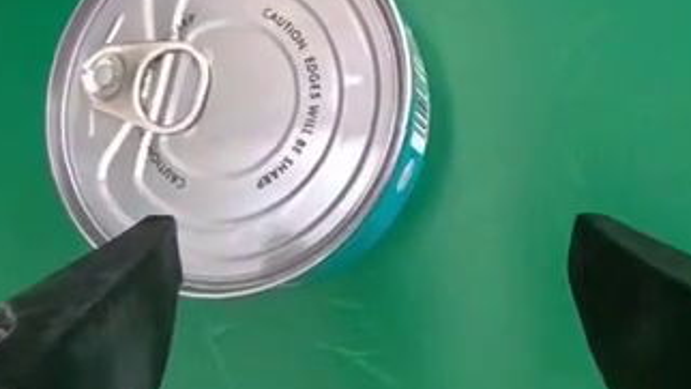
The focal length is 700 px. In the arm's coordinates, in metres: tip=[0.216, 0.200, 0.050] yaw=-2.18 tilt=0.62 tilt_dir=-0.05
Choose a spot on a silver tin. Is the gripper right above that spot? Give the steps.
Silver tin: pixel (232, 93)
Spot straight below the gripper: (462, 249)
Error right in the picture ≈ -0.045 m
Error up in the picture ≈ 0.035 m
Picture right, in the arm's axes = (cos(yaw), sin(yaw)) = (cos(-2.18), sin(-2.18)) = (-0.572, -0.820)
Picture up, in the arm's axes = (-sin(yaw), cos(yaw)) = (0.820, -0.572)
Move = error right · picture right + error up · picture up = -0.045 · (-0.572, -0.820) + 0.035 · (0.820, -0.572) = (0.054, 0.017) m
New position = tip + move = (0.216, 0.200) + (0.054, 0.017) = (0.270, 0.217) m
Length of the move = √(0.054² + 0.017²) = 0.057 m
Lined up (within 0.02 m)? 0.057 ≥ 0.02, so no
